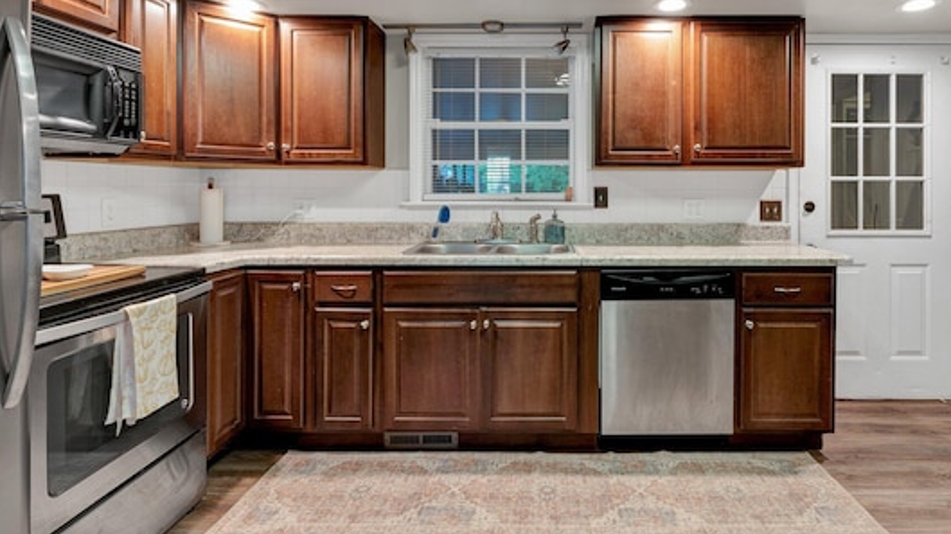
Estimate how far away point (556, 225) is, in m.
3.340
